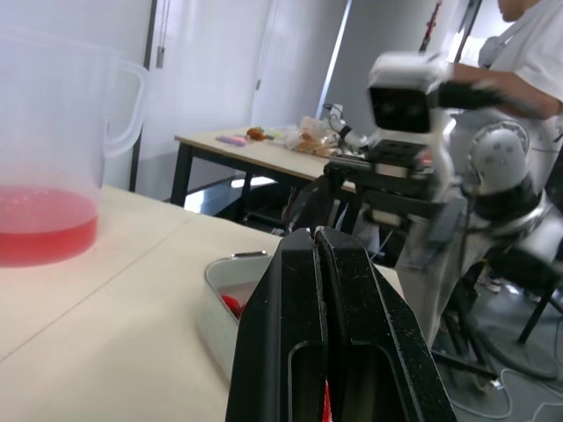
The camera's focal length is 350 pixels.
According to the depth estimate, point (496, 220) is 33.8 cm from the camera.
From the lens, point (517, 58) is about 92.6 cm away.
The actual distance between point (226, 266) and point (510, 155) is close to 30.2 cm.
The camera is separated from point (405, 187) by 22.6 cm.
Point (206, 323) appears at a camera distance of 34.4 cm.
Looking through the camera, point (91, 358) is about 31.2 cm away.
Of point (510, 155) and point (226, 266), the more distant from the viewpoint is point (226, 266).
